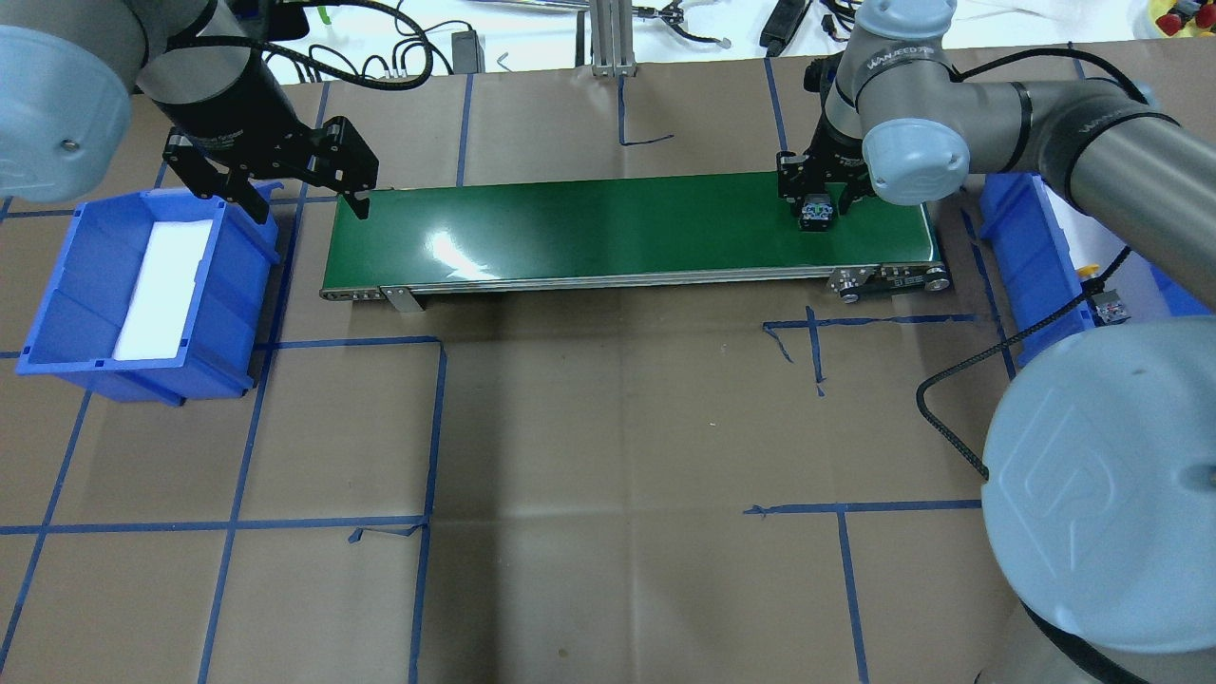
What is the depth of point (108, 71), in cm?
30.8
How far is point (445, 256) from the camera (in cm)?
86.7
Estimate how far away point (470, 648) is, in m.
0.738
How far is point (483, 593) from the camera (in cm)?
76.0
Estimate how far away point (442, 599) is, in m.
0.762
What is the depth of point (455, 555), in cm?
77.5
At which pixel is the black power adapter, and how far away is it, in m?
(468, 54), 1.208 m
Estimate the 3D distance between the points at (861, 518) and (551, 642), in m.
0.381
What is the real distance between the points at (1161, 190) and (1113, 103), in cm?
11.3
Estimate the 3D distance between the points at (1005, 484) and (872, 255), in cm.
59.5
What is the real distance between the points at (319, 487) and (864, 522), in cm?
65.6
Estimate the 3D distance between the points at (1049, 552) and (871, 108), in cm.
41.4
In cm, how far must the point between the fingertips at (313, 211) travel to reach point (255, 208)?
4.7
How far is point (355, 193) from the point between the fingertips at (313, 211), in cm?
6.1
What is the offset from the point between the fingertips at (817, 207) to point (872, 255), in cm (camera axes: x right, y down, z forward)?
6.1, 6.5, -2.6
